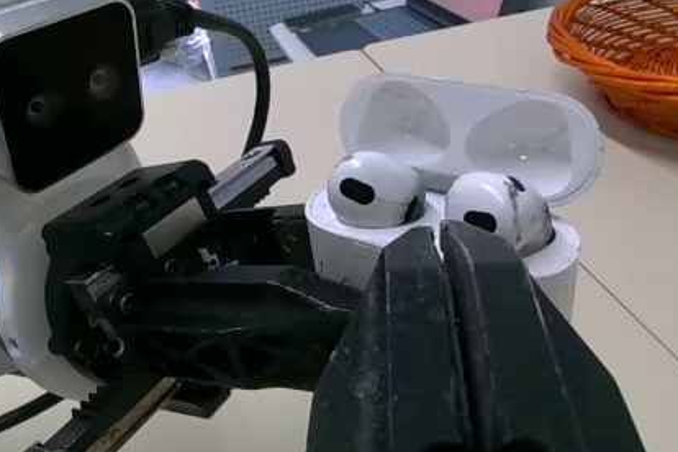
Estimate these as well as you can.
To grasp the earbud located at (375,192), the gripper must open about 2.0 centimeters.
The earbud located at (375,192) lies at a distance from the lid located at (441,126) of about 2.3 centimeters.
